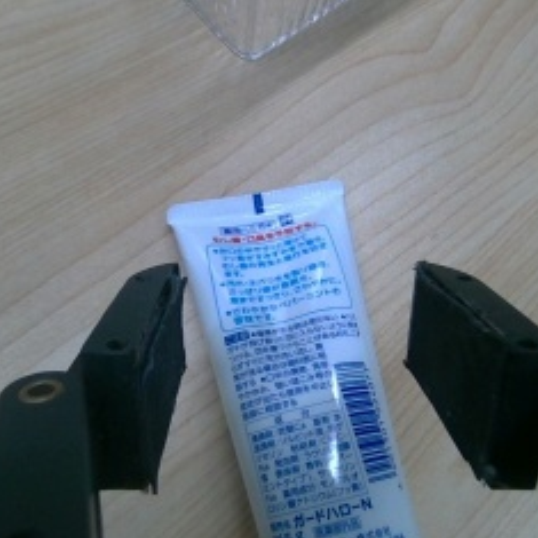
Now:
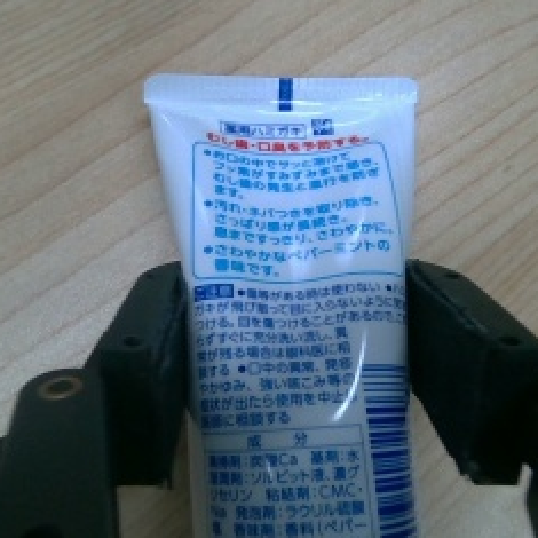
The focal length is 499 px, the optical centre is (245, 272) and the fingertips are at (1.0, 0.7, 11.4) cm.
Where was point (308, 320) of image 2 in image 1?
[297, 342]
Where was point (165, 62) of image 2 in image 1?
[178, 193]
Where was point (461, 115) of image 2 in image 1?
[400, 202]
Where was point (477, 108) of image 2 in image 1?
[410, 197]
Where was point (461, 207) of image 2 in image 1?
[404, 263]
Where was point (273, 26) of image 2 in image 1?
[256, 160]
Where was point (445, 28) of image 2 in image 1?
[386, 145]
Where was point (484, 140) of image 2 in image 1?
[416, 218]
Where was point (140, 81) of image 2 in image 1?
[164, 210]
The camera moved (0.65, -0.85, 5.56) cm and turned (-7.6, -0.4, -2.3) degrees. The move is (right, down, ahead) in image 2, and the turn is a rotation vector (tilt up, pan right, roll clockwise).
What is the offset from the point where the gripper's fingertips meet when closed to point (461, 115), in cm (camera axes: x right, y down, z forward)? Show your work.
Same point in image 1: (400, 202)
Lens distortion: small
Corrected for the turn = (400, 202) rotated by (7.6, 0.4, 2.3) degrees = (412, 139)
Shift in x = 412 - 461 = -49 px
Pixels from centre = 412 - 245 = 167 px
Depth = (focal length * move right - pixels from centre * move ahead) / shift = (499 * 0.65 - 167 * 5.56) / (-49) = (324.35 - 928.52) / (-49) = -604.17 / (-49) = 12.3 cm
Right of the camera = (x - centre x) * depth / focal length = (461 - 245) * 12.3 / 499 = 5.3 cm
Down from the camera = (y - centre y) * depth / focal length = (115 - 272) * 12.3 / 499 = -3.9 cm
From the fingertips = (right, down, depth) - fingertips = (5.3, -3.9, 12.3) - (1.0, 0.7, 11.4) = (4.3, -4.6, 0.9) cm
Would closing now pinch that exact spot? no
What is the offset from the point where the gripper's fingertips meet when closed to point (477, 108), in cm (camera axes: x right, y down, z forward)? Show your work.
Same point in image 1: (410, 197)
Lens distortion: small
Corrected for the turn = (410, 197) rotated by (7.6, 0.4, 2.3) degrees = (423, 134)
Shift in x = 423 - 477 = -54 px
Pixels from centre = 423 - 245 = 178 px
Depth = (focal length * move right - pixels from centre * move ahead) / shift = (499 * 0.65 - 178 * 5.56) / (-54) = (324.35 - 989.68) / (-54) = -665.33 / (-54) = 12.3 cm
Right of the camera = (x - centre x) * depth / focal length = (477 - 245) * 12.3 / 499 = 5.7 cm
Down from the camera = (y - centre y) * depth / focal length = (108 - 272) * 12.3 / 499 = -4.0 cm
From the fingertips = (right, down, depth) - fingertips = (5.7, -4.0, 12.3) - (1.0, 0.7, 11.4) = (4.7, -4.7, 0.9) cm
Would closing now pinch that exact spot? no
